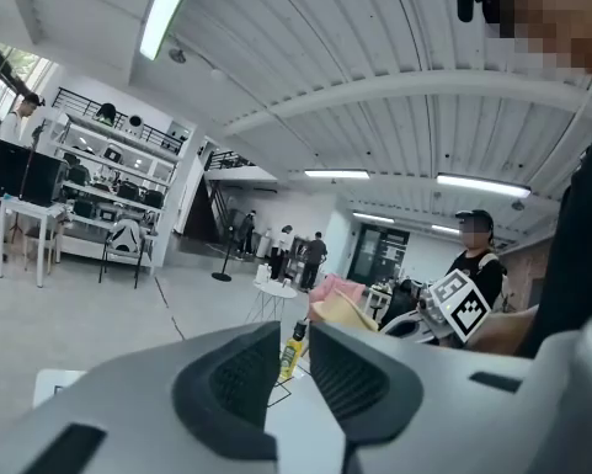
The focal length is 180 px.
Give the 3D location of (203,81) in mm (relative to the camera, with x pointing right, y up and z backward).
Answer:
(-1289, 2174, -1961)

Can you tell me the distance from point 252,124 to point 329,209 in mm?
2715

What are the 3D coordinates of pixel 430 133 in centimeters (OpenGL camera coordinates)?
(164.9, 125.3, -180.5)

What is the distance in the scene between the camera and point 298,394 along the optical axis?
18.85 inches

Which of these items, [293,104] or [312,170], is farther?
[312,170]

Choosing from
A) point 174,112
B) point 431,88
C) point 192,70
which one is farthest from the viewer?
point 174,112

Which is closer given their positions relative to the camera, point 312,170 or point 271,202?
point 312,170

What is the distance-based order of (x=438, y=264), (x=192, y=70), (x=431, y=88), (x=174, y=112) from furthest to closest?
(x=438, y=264), (x=174, y=112), (x=192, y=70), (x=431, y=88)

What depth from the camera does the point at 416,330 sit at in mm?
267

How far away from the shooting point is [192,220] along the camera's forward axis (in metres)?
5.62

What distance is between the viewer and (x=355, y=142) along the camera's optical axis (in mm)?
2610

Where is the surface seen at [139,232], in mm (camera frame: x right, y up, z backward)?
(-2007, 51, -1963)

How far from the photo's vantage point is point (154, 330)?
1.44 m

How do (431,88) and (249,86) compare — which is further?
(249,86)

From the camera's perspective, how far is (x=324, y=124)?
7.971 ft

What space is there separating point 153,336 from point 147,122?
8.26 meters

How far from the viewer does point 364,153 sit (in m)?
2.82

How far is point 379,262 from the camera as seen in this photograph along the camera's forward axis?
15.337 ft

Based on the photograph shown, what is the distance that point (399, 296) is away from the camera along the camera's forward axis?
2.33 meters

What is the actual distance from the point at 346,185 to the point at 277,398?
429.2cm

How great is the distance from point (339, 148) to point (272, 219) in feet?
9.94

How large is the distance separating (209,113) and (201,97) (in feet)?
1.54

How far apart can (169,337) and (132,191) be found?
217.2 centimetres
